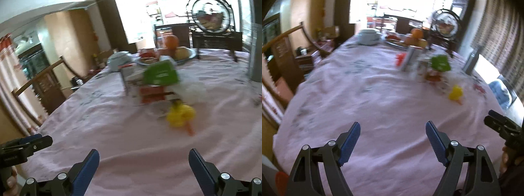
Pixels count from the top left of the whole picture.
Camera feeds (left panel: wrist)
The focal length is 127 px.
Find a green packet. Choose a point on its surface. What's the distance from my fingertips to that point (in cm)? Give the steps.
Where the fingertips would meet: at (145, 151), depth ≈ 12.9 cm
Green packet: at (161, 73), depth ≈ 28.4 cm
Forward = object depth - fingertip depth = 28.4 - 12.9 = 15.5 cm
Right of the fingertips ≈ 4.0 cm
Down from the fingertips ≈ -13.8 cm
Total distance = √(forward² + right² + down²) = √(15.5² + 4.0² + (-13.8)²) = 21.1 cm
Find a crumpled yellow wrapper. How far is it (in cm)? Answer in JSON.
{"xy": [181, 113], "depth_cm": 23.7}
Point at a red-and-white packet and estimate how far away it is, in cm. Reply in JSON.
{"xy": [152, 95], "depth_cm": 30.0}
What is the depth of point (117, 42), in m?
2.167
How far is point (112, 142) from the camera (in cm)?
25.8
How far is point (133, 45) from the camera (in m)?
2.157
